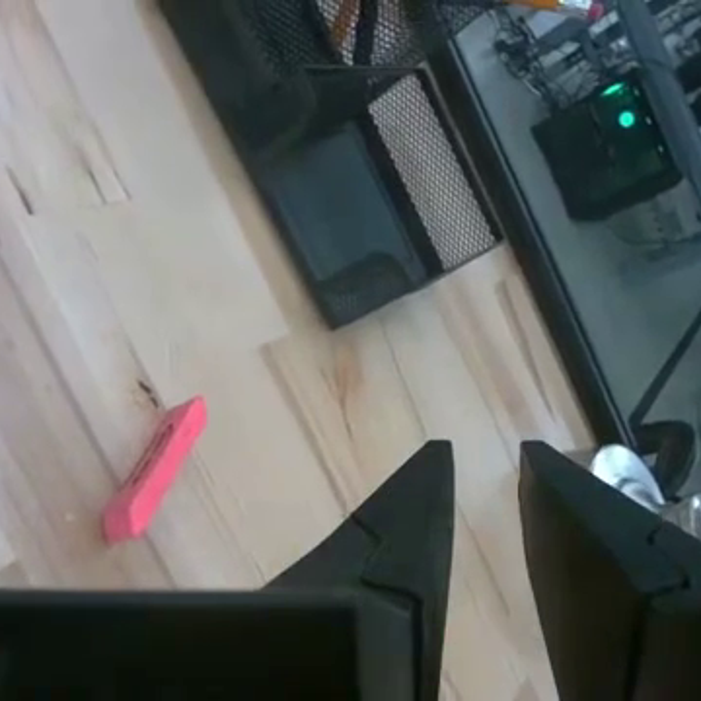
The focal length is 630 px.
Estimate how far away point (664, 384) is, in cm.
302.2
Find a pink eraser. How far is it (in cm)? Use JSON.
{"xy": [133, 507], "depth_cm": 18.6}
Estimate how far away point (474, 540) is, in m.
0.331
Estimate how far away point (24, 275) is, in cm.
20.0
